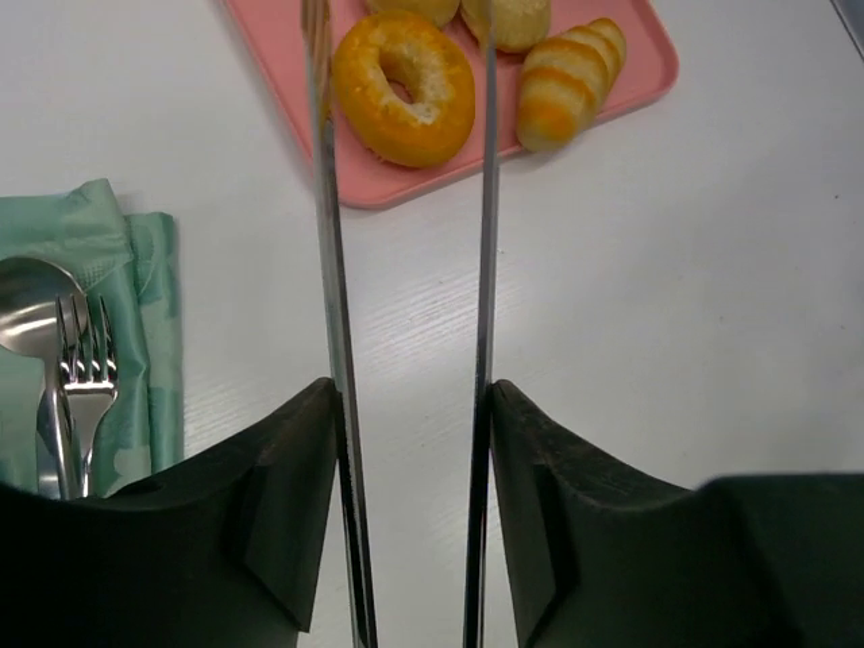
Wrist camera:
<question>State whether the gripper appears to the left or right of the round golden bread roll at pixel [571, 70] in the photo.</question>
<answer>Left.</answer>
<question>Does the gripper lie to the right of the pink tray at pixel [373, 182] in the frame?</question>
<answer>Yes.</answer>
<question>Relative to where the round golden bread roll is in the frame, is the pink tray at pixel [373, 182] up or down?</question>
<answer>Down.</answer>
